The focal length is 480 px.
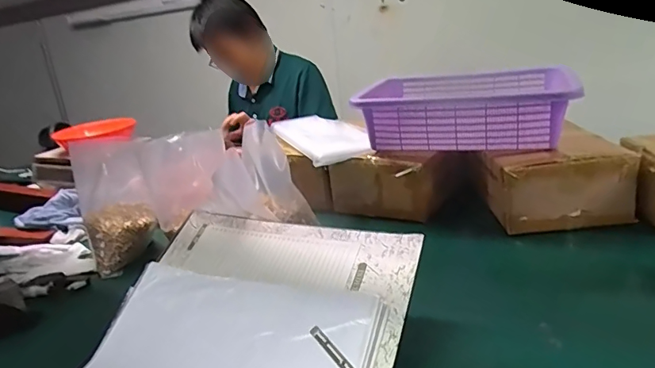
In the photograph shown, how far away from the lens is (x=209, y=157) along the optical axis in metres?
0.882

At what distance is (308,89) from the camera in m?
1.515

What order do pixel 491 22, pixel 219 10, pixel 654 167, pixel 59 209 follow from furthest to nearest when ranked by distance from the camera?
pixel 491 22
pixel 219 10
pixel 59 209
pixel 654 167

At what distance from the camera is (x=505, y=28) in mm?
1811

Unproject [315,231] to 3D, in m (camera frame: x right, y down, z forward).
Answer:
(-0.017, 0.065, 0.658)

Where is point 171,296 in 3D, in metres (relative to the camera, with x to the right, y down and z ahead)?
(-0.190, 0.137, 0.583)

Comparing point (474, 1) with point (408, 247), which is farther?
point (474, 1)

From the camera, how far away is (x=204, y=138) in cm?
89.1

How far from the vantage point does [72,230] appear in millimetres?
1022

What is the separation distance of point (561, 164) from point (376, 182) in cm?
32.0

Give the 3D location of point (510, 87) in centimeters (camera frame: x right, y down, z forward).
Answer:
(38.6, -20.4, 100.7)

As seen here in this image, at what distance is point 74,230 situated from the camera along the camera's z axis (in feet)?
3.352

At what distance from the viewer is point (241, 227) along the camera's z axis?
69.5cm

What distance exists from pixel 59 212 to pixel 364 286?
2.742ft

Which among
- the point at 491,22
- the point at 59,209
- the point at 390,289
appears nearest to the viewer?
the point at 390,289

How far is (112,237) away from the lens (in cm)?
84.1

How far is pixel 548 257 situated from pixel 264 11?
1834 millimetres

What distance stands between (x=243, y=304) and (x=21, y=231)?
0.736m

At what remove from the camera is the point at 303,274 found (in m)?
0.596

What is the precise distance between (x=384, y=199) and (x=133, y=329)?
0.509 metres

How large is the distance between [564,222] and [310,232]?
1.381ft

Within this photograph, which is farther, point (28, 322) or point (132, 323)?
point (28, 322)

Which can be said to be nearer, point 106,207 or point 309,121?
point 106,207
